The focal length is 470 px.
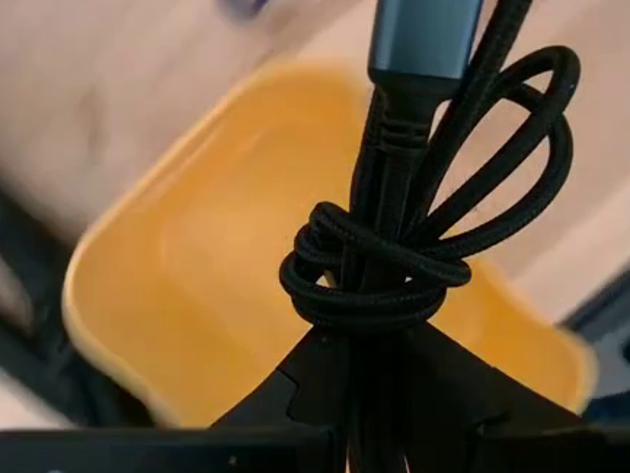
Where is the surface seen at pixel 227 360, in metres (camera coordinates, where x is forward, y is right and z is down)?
(0.266, -0.049, 0.070)

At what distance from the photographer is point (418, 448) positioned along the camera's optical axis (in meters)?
0.078

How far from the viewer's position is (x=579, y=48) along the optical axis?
25.7 centimetres

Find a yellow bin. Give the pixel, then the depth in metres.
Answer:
(205, 272), 0.263 metres

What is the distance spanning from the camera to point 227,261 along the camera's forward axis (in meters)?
0.262

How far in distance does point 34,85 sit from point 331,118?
14.3 cm

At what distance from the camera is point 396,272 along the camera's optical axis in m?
0.090

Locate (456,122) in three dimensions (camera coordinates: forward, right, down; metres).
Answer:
(0.088, 0.026, -0.021)

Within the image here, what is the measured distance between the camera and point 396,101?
85mm

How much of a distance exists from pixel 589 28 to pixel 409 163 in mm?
234

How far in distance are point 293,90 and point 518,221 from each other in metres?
0.162

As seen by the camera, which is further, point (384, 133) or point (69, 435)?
point (384, 133)

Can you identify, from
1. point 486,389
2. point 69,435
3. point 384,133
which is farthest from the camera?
point 384,133

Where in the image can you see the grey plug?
(429, 25)

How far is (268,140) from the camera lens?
0.804 ft

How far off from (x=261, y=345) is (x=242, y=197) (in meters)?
0.088

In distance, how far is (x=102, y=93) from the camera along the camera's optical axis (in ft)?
0.759

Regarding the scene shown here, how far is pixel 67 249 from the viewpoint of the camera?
0.241 m

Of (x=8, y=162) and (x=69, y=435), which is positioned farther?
(x=8, y=162)
